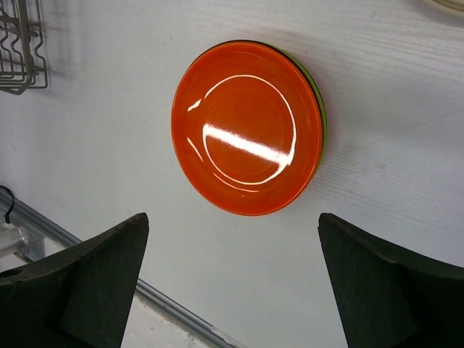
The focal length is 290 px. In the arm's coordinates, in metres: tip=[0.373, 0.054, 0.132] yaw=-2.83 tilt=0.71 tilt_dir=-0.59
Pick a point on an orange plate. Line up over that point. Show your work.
Orange plate: pixel (247, 125)
Where the gripper would land: (297, 166)
Offset right in the picture ≈ -0.051 m
Offset up in the picture ≈ 0.032 m
Picture right, in the arm's axes = (cos(yaw), sin(yaw)) = (cos(-2.83), sin(-2.83)) = (-0.952, -0.307)
Picture up, in the arm's axes = (-sin(yaw), cos(yaw)) = (0.307, -0.952)
Move = offset right × picture right + offset up × picture up = -0.051 × (-0.952, -0.307) + 0.032 × (0.307, -0.952) = (0.058, -0.015) m
Goal = tip + move = (0.373, 0.054) + (0.058, -0.015) = (0.431, 0.039) m
Length of the move = √(0.058² + (-0.015)²) = 0.060 m
Lined up to begin with (within 0.02 m)? 0.060 ≥ 0.02, so no
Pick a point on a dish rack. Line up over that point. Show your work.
Dish rack: pixel (22, 29)
Where the gripper would land: (297, 166)
Offset right in the picture ≈ -0.389 m
Offset up in the picture ≈ 0.144 m
Picture right, in the arm's axes = (cos(yaw), sin(yaw)) = (cos(-2.83), sin(-2.83)) = (-0.952, -0.307)
Picture up, in the arm's axes = (-sin(yaw), cos(yaw)) = (0.307, -0.952)
Move = offset right × picture right + offset up × picture up = -0.389 × (-0.952, -0.307) + 0.144 × (0.307, -0.952) = (0.415, -0.018) m
Goal = tip + move = (0.373, 0.054) + (0.415, -0.018) = (0.788, 0.036) m
Length of the move = √(0.415² + (-0.018)²) = 0.415 m
Lined up to begin with (within 0.02 m)? 0.415 ≥ 0.02, so no
